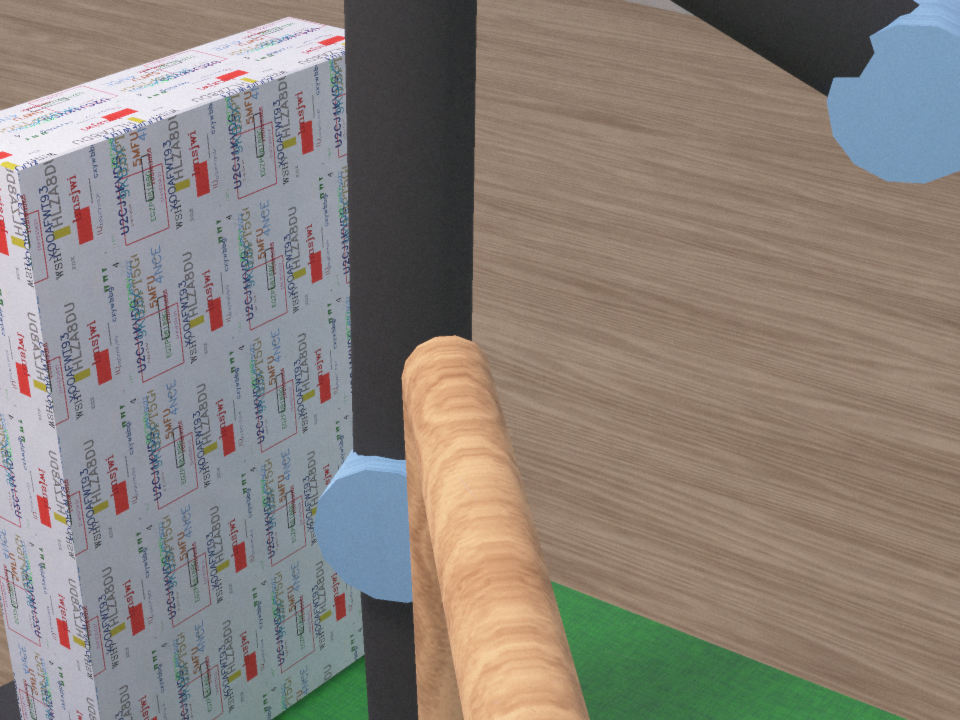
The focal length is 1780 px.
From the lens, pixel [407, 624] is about 0.669 m away.
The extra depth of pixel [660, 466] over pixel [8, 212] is 1.630 m.
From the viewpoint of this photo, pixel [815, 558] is 2.071 m away.
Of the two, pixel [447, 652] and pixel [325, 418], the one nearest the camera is pixel [447, 652].
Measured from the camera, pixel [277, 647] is 0.812 m away.
